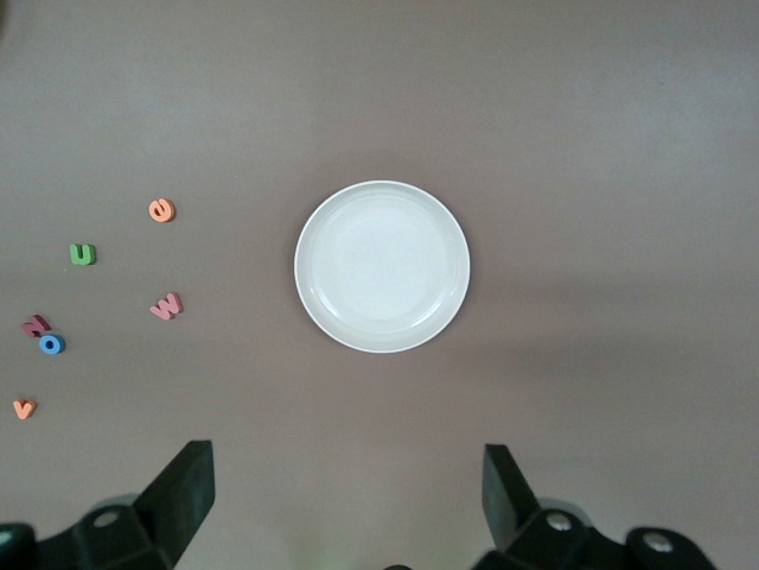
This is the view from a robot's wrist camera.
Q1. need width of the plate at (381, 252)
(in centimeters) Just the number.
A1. 19.7

